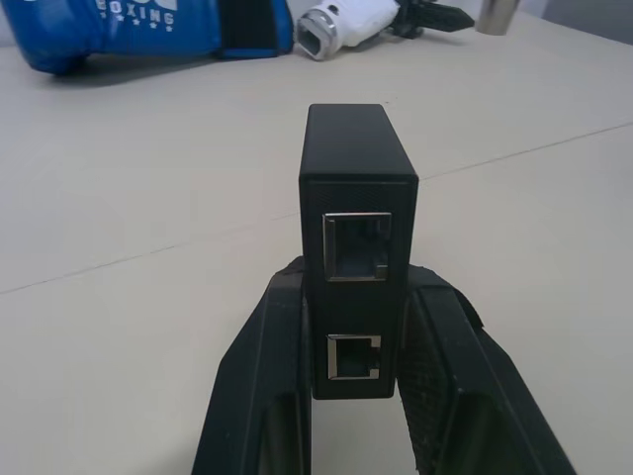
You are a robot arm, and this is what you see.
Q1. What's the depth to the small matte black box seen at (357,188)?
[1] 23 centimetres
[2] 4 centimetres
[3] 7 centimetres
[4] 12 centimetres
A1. 3

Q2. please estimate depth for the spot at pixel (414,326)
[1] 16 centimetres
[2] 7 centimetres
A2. 2

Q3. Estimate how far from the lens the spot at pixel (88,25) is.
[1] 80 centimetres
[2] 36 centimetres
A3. 2

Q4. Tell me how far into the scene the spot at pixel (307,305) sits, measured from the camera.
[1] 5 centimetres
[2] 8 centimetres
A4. 2

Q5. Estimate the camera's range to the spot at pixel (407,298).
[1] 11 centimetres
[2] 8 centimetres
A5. 2

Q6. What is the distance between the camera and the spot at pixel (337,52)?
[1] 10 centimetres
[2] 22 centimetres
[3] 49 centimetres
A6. 3

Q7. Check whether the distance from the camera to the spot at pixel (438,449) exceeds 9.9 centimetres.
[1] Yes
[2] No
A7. 2

